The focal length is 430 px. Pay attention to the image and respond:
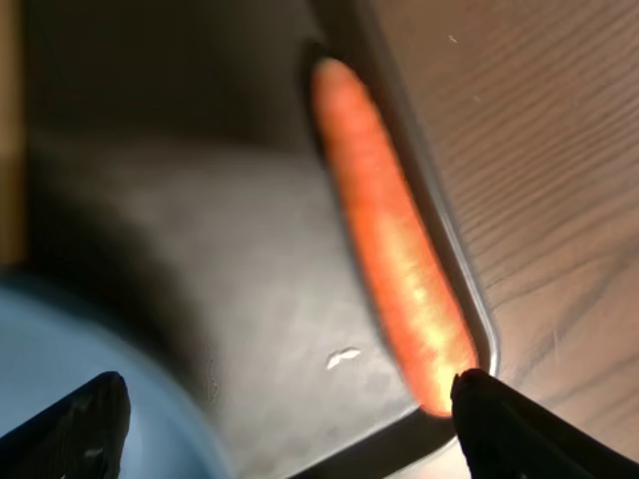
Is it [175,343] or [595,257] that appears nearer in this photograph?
[175,343]

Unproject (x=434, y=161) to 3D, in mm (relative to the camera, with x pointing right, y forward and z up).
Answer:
(44, 168, 30)

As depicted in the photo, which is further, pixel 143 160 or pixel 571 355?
pixel 571 355

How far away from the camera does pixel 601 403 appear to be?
0.22 meters

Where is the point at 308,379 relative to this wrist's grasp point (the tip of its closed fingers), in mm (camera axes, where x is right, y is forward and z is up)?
(2, 88, -25)

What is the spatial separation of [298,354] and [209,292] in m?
0.05

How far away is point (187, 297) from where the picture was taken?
0.532 feet

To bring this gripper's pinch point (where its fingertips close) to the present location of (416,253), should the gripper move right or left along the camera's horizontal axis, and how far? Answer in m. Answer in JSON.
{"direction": "right", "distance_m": 0.040}

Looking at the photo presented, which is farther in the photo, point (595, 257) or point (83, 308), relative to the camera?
point (595, 257)

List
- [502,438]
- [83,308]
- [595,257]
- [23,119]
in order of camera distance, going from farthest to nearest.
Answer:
[595,257] > [83,308] > [23,119] > [502,438]

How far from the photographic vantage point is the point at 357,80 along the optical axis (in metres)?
0.14

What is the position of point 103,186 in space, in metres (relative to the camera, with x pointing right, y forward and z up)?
(-0.075, 0.145, 0.018)

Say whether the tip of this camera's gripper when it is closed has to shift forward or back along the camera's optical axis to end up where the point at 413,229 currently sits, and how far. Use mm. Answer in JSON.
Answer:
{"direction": "forward", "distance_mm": 56}

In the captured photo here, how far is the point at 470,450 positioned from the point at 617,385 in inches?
6.92

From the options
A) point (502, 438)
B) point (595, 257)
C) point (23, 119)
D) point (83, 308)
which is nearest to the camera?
point (502, 438)

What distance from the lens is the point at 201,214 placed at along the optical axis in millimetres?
155

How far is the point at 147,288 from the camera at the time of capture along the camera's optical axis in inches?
6.22

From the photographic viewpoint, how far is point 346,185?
14.5 centimetres

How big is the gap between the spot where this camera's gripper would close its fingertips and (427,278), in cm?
7.6

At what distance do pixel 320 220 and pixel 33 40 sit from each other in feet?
0.36

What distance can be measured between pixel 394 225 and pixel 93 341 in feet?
0.39

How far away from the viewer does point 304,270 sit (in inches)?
6.64

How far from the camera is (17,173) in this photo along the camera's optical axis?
139 mm

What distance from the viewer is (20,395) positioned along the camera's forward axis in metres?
0.16

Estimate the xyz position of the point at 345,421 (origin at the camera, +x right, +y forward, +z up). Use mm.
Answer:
(11, 192, -80)

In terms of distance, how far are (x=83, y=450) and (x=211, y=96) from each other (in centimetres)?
11.2

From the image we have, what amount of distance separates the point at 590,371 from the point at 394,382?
100 millimetres
